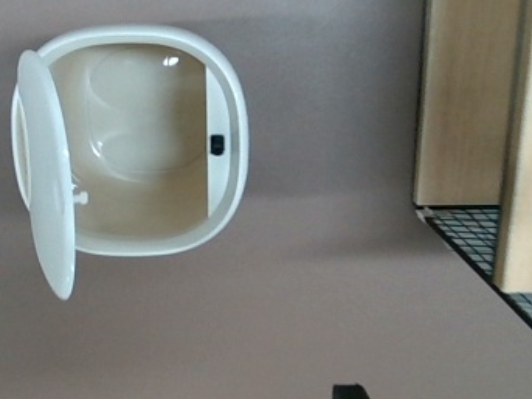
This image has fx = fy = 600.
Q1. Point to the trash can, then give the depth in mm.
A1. [148, 166], 466 mm

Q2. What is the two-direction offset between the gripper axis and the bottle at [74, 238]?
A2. not in the image

